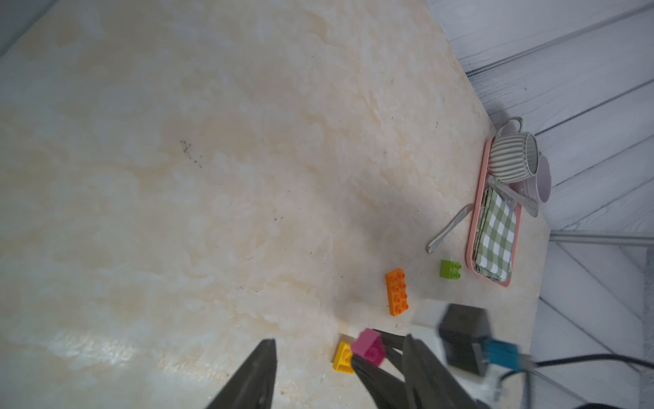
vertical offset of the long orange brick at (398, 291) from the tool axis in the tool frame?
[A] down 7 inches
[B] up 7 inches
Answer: [A] down 7 inches
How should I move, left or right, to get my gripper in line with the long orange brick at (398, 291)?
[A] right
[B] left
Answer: [A] right
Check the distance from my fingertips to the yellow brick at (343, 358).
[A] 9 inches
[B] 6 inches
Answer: [A] 9 inches
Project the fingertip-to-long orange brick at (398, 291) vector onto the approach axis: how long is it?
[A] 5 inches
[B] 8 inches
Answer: [B] 8 inches
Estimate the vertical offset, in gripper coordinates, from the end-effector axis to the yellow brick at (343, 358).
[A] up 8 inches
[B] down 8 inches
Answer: [B] down 8 inches
